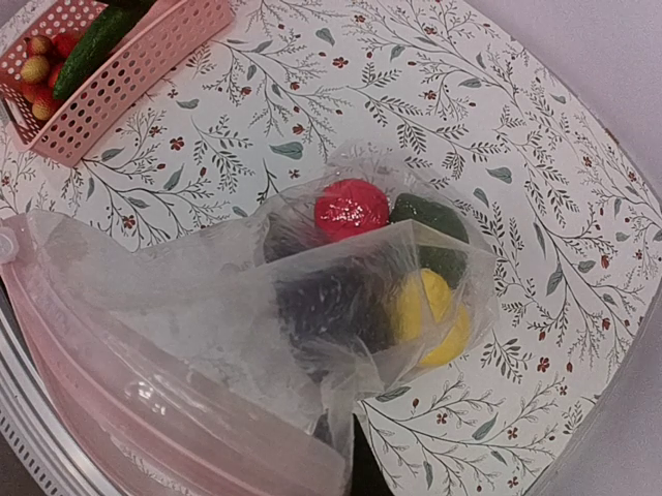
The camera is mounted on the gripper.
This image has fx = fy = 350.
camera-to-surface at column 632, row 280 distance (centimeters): 33.2
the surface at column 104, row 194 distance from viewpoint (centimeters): 32.4
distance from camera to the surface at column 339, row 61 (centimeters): 36.2
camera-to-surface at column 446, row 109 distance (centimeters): 35.6
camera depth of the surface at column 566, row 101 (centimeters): 37.2
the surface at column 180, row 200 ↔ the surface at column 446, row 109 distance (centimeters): 29.8
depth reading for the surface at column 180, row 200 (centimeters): 32.6
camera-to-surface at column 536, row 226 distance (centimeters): 33.7
